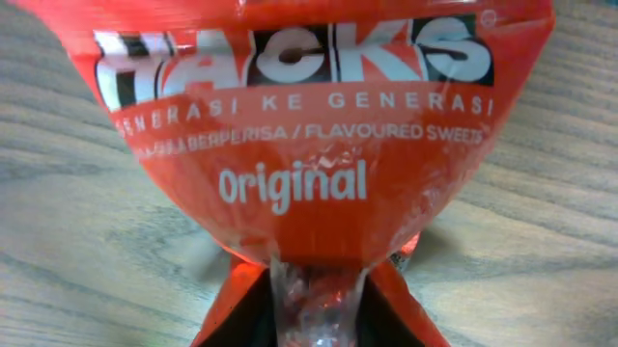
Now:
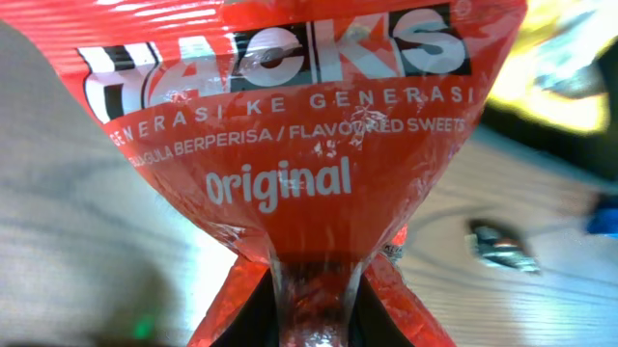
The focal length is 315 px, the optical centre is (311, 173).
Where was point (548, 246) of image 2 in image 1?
out of view
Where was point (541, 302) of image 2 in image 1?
out of view
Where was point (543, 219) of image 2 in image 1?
out of view
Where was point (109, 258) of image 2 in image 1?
[42, 327]
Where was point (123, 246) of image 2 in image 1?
[61, 310]
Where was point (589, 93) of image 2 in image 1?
out of view
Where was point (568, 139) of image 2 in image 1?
out of view
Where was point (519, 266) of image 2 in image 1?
out of view
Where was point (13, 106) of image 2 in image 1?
out of view
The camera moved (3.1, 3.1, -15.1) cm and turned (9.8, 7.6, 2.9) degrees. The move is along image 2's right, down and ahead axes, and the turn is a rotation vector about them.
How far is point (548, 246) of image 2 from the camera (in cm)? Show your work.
Match in image 1: out of view, so can't triangulate
Depth ≈ 32.6 cm
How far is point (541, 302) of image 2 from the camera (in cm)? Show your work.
Match in image 1: out of view, so can't triangulate
Depth ≈ 34.8 cm
